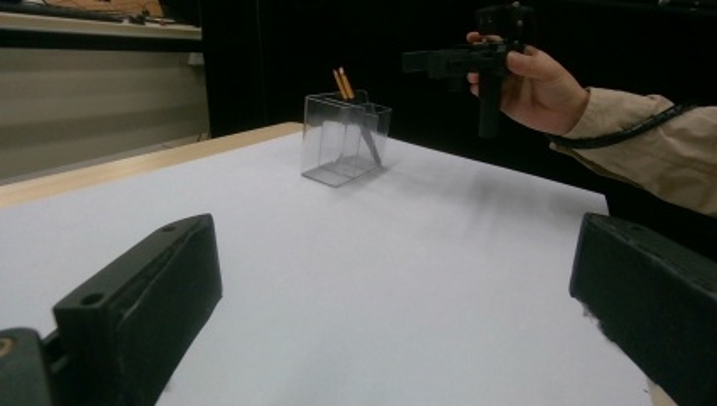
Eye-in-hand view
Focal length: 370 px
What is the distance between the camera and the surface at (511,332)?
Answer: Roughly 10.5 in.
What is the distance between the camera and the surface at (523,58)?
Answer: Roughly 15.0 in.
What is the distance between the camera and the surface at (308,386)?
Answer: Roughly 8.1 in.
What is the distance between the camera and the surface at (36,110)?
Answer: Roughly 48.1 in.
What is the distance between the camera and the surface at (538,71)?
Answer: Roughly 15.1 in.
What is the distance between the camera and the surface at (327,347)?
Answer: Roughly 9.1 in.
